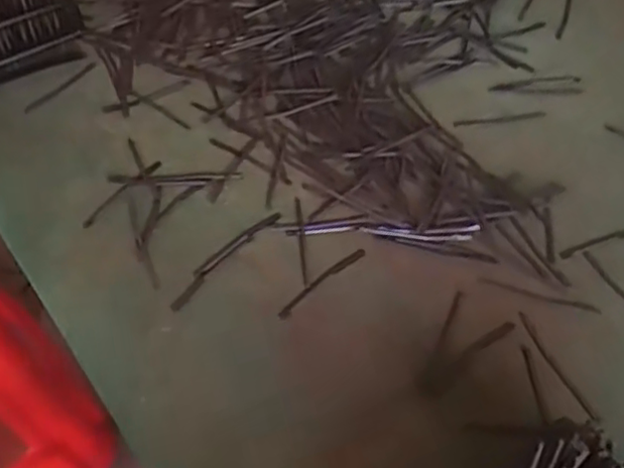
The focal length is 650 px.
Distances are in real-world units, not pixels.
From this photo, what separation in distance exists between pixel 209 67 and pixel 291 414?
0.402m

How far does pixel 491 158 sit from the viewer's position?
629mm

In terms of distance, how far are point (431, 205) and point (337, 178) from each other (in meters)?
0.091

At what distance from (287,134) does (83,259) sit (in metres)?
0.226

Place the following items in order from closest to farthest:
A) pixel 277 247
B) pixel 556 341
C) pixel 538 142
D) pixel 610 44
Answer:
pixel 556 341 → pixel 277 247 → pixel 538 142 → pixel 610 44

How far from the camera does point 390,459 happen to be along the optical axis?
0.458 m

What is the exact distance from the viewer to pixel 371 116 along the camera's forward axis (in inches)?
25.05

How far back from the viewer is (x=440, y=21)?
754mm

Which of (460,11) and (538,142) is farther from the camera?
(460,11)

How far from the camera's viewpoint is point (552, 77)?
702mm

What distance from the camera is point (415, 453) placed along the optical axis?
0.458 m

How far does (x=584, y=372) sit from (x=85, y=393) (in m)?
0.829

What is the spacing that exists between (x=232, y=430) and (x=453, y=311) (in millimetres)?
200

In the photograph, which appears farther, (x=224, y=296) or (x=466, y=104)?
(x=466, y=104)

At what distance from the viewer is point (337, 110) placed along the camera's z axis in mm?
648

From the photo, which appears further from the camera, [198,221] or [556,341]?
[198,221]

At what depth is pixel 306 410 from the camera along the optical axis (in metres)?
0.483

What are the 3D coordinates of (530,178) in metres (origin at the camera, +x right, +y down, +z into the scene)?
(0.207, -0.053, 0.615)

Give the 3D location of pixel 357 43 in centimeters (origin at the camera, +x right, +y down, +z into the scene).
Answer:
(5.1, -21.2, 72.6)

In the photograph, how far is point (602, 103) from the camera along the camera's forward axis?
68.0 centimetres

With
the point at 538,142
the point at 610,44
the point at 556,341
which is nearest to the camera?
the point at 556,341

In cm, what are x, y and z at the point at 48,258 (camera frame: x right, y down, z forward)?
(-23.2, 2.2, 57.3)

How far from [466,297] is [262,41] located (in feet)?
1.204
